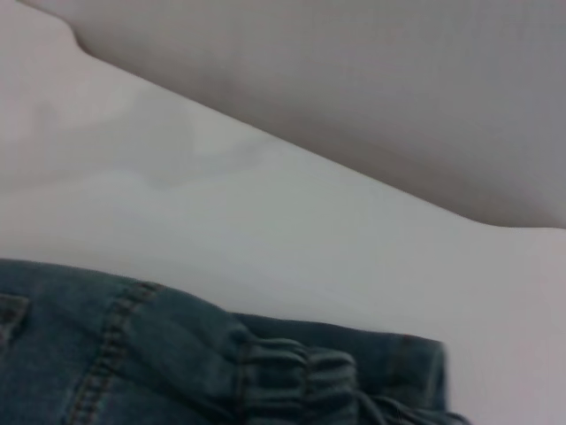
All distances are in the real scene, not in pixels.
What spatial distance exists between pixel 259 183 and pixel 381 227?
0.245 feet

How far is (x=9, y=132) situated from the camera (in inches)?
13.28

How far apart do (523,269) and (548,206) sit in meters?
0.046

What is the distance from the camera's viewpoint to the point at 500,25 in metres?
0.245

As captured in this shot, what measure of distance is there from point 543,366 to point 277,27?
8.88 inches

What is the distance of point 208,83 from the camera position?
38.1cm

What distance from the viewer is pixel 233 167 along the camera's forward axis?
0.320 meters

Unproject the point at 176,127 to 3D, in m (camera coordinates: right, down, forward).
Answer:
(-0.072, -0.055, 0.342)

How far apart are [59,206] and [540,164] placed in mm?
258

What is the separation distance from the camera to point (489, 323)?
0.825 ft

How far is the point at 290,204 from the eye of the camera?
11.81 inches

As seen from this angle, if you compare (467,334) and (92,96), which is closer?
(467,334)

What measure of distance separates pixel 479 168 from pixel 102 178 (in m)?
0.216

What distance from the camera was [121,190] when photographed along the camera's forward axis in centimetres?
30.6

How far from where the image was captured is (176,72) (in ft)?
1.284

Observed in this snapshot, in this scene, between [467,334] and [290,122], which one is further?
[290,122]

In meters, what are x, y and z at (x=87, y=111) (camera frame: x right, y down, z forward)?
(-0.131, -0.067, 0.352)

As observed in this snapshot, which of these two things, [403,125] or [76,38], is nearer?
[403,125]

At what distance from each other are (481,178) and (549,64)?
0.260 ft

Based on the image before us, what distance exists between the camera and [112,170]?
0.316 m

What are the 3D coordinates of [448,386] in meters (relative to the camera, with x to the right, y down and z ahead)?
(0.068, 0.073, 0.230)
